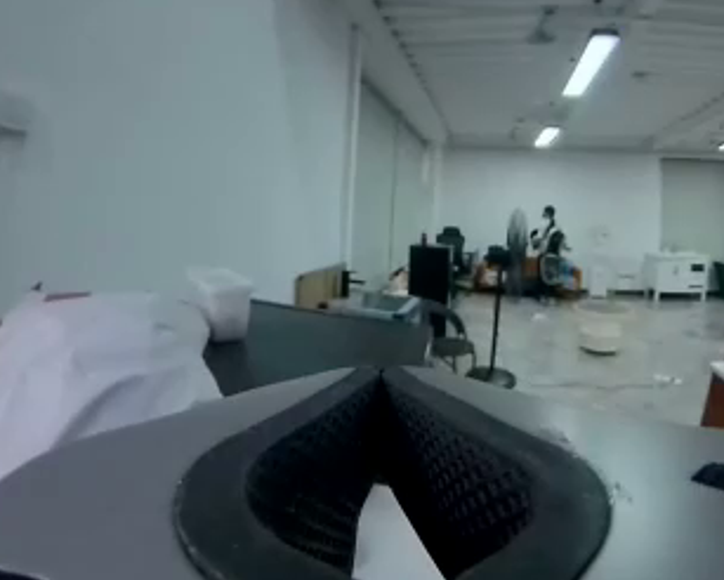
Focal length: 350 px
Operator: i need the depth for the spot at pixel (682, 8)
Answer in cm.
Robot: The depth is 149.7 centimeters.
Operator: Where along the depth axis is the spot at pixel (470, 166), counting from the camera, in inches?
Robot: Maybe 212.4 inches.
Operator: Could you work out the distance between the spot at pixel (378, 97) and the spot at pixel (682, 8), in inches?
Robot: Around 114.4 inches, point to point.
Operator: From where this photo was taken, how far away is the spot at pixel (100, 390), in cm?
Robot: Close to 26.8 centimeters.
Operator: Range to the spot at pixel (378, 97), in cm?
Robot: Estimated at 335.8 centimeters.
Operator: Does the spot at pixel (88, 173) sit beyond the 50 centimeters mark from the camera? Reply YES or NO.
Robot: YES
